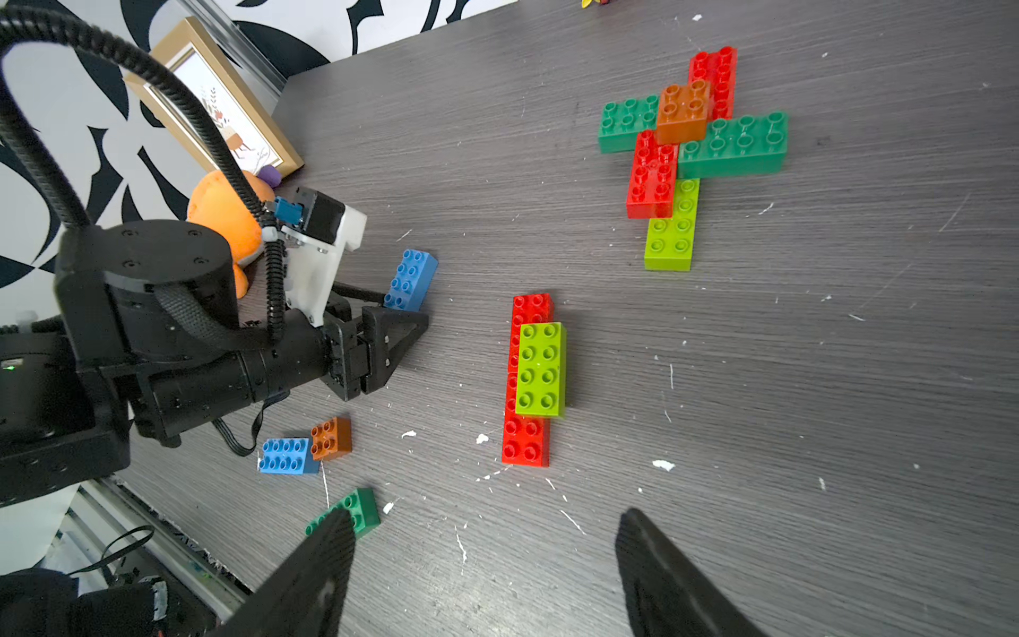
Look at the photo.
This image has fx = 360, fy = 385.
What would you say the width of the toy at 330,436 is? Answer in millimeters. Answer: I'd estimate 40 millimeters.
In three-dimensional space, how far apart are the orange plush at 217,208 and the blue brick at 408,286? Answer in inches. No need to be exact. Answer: It comes to 12 inches.
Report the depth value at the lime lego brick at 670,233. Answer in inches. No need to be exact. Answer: The camera is 11 inches from the lime lego brick at 670,233.
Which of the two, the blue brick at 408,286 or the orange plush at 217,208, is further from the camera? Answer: The orange plush is further away.
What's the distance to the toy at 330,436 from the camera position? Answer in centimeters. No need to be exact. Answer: Somewhere near 35 centimeters.
